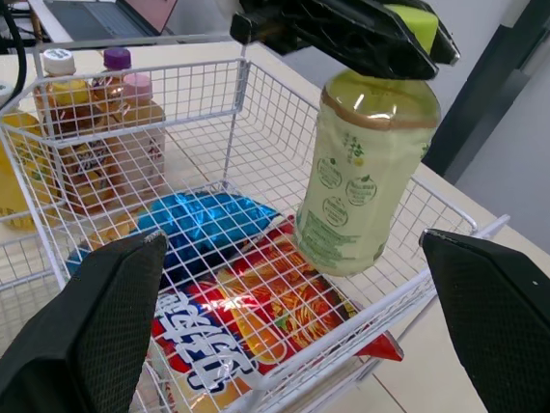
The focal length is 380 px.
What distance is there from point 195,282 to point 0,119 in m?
0.177

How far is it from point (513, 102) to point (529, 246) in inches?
10.49

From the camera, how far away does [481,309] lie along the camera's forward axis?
77 mm

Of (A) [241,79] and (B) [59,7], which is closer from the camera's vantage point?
(A) [241,79]

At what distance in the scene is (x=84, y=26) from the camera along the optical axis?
1.050 meters

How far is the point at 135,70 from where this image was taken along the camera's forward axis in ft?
0.949

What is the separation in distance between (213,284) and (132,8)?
1.159 metres

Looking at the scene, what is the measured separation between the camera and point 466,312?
0.271 feet

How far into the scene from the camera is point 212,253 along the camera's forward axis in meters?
0.315

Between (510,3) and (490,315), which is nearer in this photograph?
(490,315)

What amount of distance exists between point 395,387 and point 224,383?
0.191 m

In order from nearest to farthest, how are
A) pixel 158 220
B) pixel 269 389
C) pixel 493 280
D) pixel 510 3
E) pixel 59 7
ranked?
pixel 493 280 < pixel 269 389 < pixel 158 220 < pixel 510 3 < pixel 59 7

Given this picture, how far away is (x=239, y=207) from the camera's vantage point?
33.8 centimetres

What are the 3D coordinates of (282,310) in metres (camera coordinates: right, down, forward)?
(0.005, 0.078, 0.285)

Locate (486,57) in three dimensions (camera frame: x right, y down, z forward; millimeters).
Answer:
(375, -264, 667)

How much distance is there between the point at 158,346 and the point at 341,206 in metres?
0.160

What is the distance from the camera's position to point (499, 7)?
2.094ft

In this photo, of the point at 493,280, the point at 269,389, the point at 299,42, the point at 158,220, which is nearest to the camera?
the point at 493,280

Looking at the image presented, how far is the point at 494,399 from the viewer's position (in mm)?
73

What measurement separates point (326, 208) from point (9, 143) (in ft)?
0.673

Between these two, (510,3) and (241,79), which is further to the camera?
(510,3)

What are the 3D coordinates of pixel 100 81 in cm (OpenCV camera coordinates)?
(-16.5, -11.9, 35.2)

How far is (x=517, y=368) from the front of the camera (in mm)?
67
